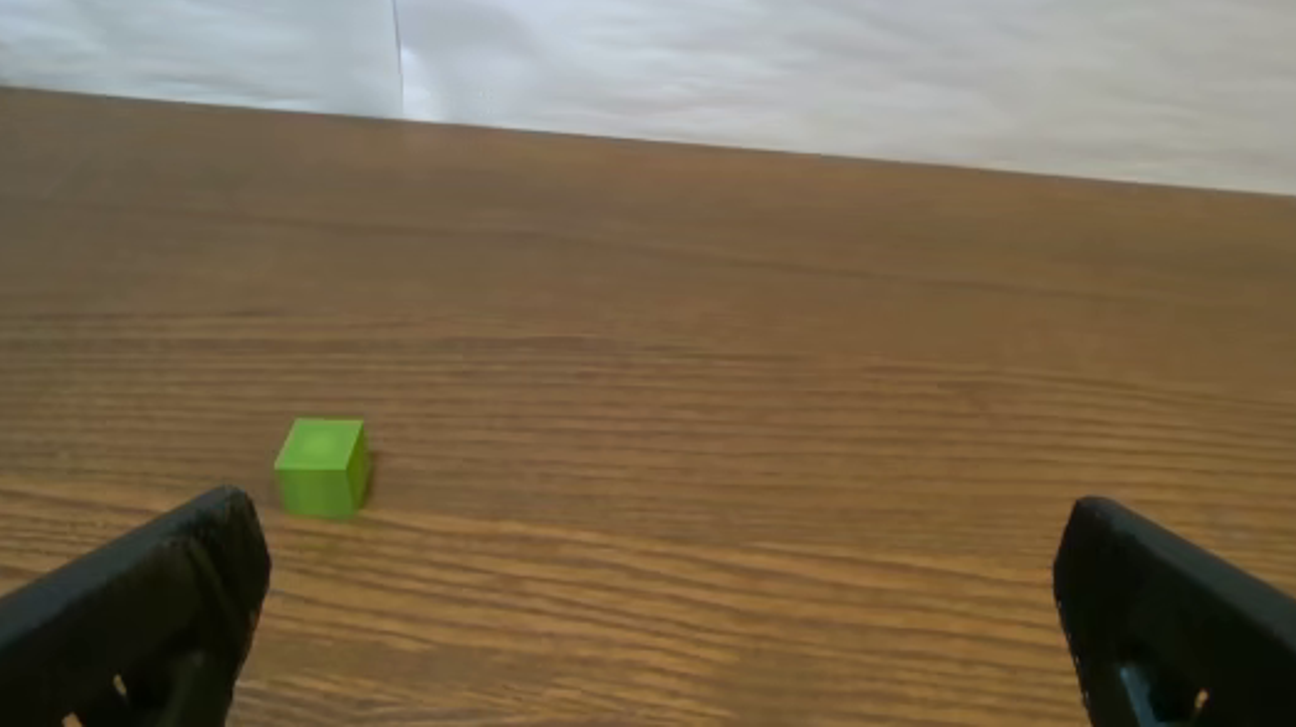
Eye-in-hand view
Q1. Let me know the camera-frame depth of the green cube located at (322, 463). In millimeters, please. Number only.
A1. 301

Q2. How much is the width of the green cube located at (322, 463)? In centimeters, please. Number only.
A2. 3.3

